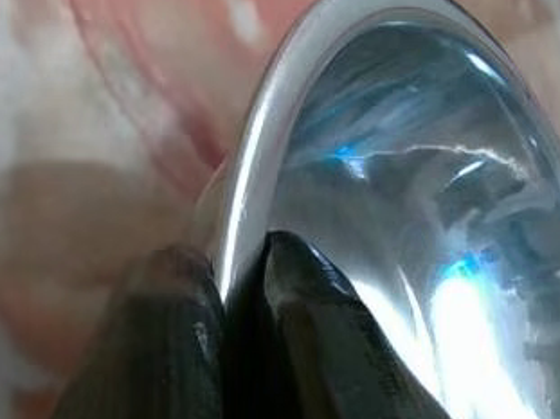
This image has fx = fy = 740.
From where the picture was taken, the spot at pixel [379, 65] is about 16 cm away.
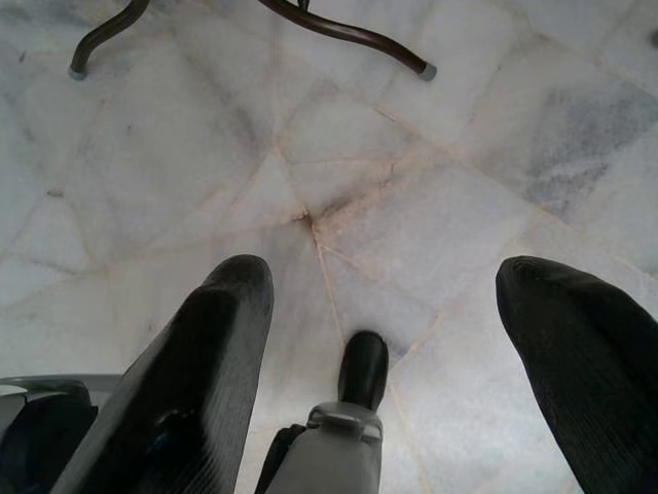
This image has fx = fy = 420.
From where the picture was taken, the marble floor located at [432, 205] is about 68 cm away.
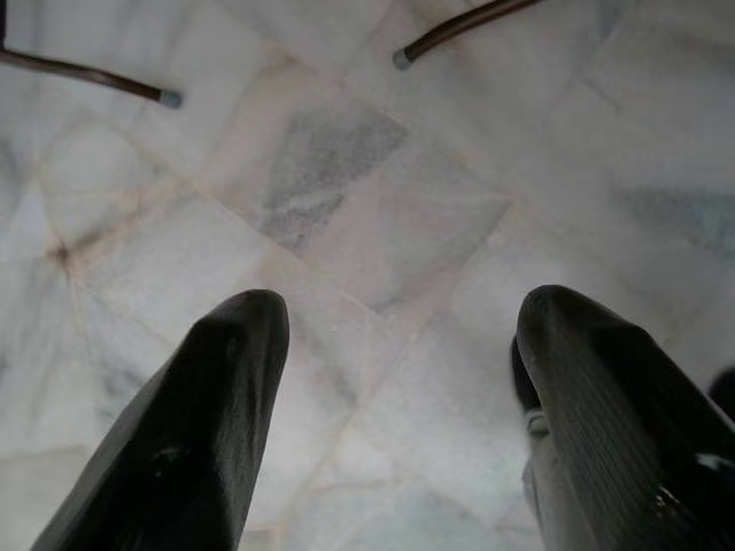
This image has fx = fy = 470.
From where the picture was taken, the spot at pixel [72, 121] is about 82 cm away.
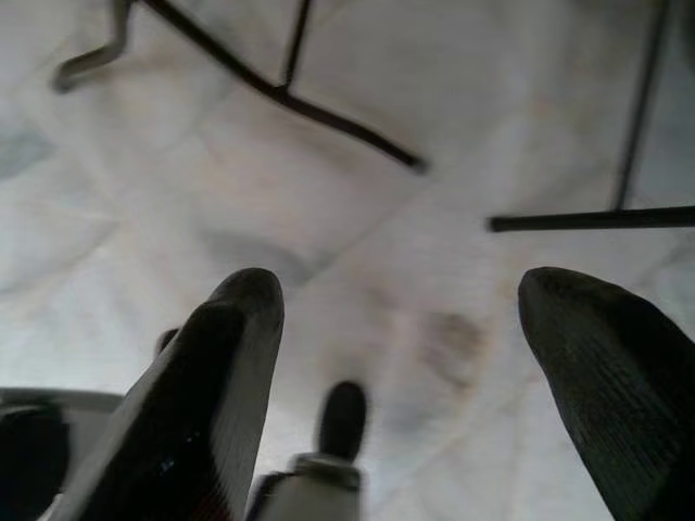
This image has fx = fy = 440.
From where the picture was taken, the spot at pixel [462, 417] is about 64 cm away.
